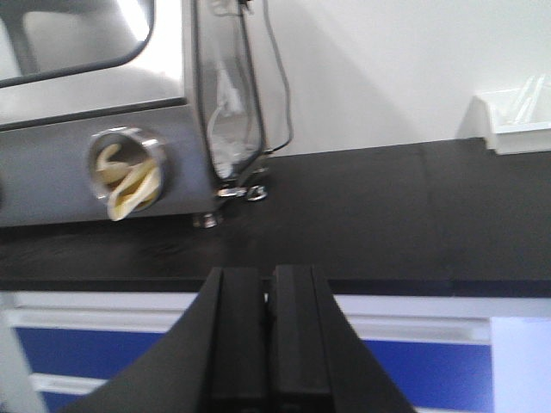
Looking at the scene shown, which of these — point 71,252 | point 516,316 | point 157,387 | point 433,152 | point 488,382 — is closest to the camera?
point 157,387

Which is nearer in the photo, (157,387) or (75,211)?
(157,387)

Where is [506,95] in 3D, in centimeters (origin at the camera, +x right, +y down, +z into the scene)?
(60.2, -23.2, 108.2)

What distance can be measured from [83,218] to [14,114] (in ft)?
0.748

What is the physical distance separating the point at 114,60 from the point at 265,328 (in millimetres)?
727

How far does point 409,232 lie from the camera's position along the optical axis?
634mm

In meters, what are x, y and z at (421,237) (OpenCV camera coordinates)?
(0.221, 0.071, 0.615)

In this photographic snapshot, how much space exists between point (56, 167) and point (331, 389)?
2.769ft

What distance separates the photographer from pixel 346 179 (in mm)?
942

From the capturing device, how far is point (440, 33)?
1078 millimetres

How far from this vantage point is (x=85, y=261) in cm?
71.8

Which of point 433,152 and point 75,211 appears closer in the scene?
point 75,211

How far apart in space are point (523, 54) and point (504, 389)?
32.84 inches

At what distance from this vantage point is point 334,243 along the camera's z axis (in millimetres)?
644

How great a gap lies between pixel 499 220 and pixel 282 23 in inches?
31.23

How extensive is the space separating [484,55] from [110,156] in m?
0.914

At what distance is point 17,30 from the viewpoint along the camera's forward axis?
3.874ft

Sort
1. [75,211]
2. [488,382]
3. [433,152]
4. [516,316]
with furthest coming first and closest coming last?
[433,152] → [75,211] → [488,382] → [516,316]

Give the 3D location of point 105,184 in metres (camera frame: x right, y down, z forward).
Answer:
(-0.293, -0.005, 0.778)

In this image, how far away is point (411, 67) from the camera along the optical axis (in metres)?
1.120

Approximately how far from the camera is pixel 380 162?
103.4 cm

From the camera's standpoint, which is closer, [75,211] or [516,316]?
[516,316]

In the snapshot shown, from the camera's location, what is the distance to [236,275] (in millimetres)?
115
